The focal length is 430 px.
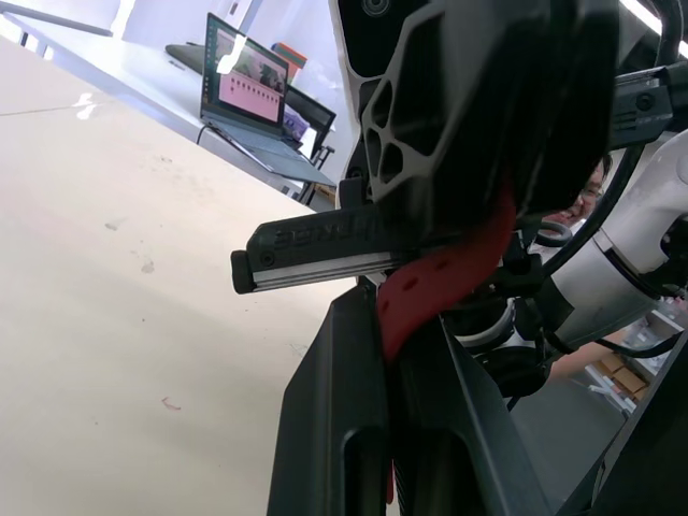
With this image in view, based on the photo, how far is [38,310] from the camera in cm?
23.0

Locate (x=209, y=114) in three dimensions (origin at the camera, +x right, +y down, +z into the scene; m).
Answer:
(-0.304, -0.329, 0.956)

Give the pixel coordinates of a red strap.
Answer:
(435, 289)

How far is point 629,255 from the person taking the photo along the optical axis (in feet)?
0.839

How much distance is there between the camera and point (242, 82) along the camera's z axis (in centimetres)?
104.3

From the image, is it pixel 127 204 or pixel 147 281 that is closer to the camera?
pixel 147 281

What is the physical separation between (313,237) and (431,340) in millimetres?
40

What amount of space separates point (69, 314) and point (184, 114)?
2.583 ft

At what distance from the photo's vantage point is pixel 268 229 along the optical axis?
0.324 ft

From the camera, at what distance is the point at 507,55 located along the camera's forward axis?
0.060 meters

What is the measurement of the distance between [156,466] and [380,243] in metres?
0.168

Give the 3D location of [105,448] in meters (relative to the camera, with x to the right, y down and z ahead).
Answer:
(-0.105, 0.084, 0.187)

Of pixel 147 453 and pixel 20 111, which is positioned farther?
pixel 20 111

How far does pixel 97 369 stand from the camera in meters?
0.220

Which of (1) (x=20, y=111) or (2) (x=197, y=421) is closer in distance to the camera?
(2) (x=197, y=421)

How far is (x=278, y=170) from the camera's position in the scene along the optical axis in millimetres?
937

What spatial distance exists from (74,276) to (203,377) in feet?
0.348

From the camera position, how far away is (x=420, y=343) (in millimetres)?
67
